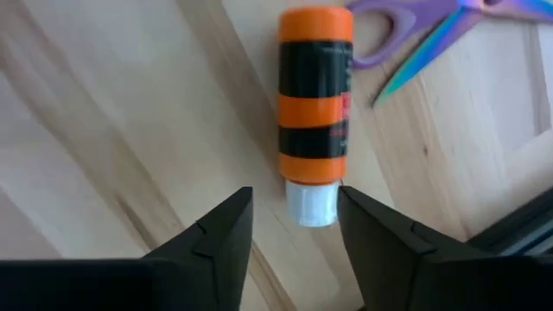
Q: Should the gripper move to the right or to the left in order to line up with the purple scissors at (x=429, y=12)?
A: right
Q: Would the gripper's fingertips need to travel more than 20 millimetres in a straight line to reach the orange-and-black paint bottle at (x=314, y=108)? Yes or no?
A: yes
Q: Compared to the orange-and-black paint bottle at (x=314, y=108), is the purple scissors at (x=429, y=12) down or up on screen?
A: up
